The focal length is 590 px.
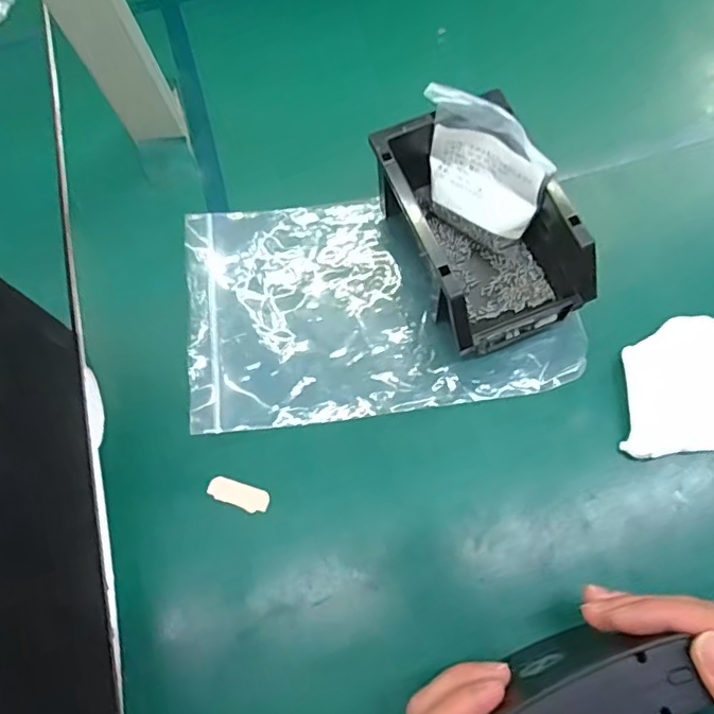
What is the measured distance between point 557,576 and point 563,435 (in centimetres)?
9.0

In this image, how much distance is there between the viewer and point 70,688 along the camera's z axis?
12.79 inches

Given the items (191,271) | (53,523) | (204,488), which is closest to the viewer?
(53,523)

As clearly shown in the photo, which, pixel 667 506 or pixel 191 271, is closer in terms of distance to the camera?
pixel 667 506

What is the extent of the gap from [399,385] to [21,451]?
0.24 meters

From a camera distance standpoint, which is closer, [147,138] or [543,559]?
[543,559]

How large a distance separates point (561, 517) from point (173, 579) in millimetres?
254

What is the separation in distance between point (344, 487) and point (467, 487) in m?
0.08

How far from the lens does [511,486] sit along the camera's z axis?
0.39 m

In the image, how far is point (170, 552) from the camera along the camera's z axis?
0.39 m

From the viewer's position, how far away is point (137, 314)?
17.66 inches

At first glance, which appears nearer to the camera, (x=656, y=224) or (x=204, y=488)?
(x=204, y=488)

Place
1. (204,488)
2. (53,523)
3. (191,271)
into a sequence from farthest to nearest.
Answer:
(191,271) → (204,488) → (53,523)

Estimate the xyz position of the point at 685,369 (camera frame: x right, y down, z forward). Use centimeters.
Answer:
(22.0, 0.9, 39.3)

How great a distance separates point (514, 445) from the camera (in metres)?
0.40

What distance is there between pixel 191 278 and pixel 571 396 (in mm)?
285

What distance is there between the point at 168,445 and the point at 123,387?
0.06 m

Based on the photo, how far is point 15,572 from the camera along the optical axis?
1.008ft

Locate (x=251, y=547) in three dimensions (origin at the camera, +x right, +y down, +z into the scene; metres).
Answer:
(-0.069, 0.125, 0.389)

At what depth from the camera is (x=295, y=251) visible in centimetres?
46.2

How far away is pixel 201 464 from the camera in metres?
0.40

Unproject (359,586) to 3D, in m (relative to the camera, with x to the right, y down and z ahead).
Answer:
(0.001, 0.146, 0.378)

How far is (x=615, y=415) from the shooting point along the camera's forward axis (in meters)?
0.40
